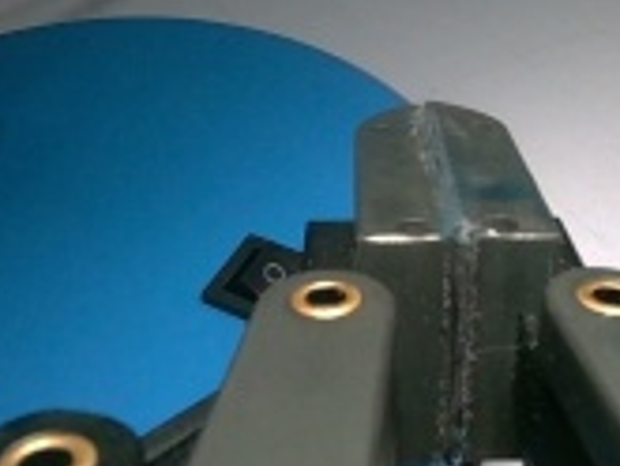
1. Give me the depth of pixel (x=125, y=396).
12.0 centimetres
2. Need to know the nearer one: pixel (x=588, y=50) or pixel (x=321, y=69).
pixel (x=321, y=69)
3. Could you estimate how far pixel (x=362, y=287) is from the camera?
7.8 centimetres
